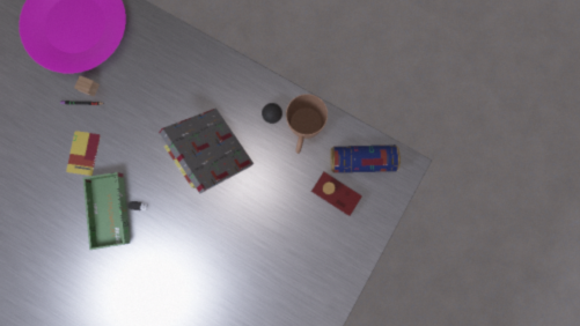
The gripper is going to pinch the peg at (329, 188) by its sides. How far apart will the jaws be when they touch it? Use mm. 23 mm
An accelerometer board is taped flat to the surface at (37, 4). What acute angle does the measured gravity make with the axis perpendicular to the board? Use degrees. 18°
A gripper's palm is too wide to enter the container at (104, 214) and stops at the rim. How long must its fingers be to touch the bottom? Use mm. 35 mm
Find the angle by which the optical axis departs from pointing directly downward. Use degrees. 5°
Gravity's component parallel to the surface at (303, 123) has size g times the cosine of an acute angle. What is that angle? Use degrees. 90°
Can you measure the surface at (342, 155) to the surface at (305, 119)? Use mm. 118 mm
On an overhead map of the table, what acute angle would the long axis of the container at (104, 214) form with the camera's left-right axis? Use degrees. 81°
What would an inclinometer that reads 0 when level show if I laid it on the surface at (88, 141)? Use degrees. 0°
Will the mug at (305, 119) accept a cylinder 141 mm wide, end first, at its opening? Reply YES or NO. NO
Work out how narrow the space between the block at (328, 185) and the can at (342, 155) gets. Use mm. 8 mm
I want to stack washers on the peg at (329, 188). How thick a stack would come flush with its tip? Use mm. 17 mm
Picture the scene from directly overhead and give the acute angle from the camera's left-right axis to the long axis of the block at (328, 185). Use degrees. 33°
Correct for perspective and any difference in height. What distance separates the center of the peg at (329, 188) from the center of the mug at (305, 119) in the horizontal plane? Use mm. 142 mm
